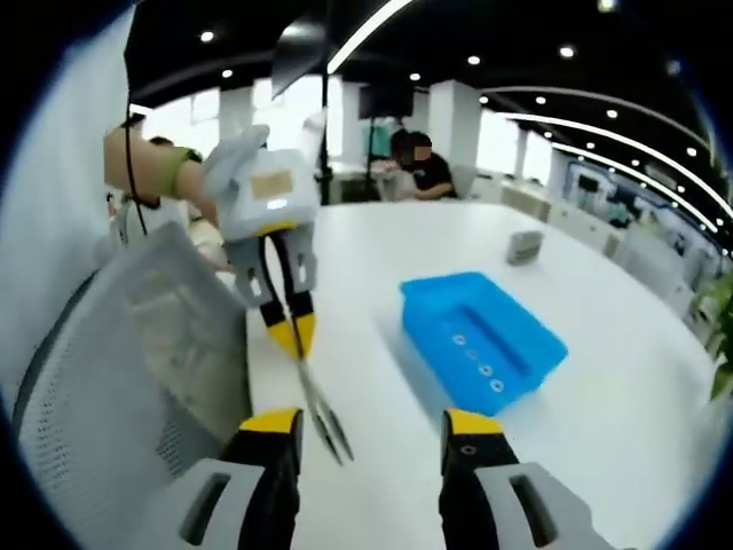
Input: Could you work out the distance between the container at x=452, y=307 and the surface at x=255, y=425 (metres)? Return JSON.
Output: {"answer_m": 0.283}
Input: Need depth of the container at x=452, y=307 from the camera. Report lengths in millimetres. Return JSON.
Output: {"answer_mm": 313}
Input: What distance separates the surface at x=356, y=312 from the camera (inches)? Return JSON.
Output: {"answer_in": 12.2}
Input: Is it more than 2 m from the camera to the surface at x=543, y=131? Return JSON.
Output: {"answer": true}
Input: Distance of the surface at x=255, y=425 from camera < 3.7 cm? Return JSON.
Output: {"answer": false}
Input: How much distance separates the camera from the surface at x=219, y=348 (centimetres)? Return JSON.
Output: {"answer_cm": 23.0}
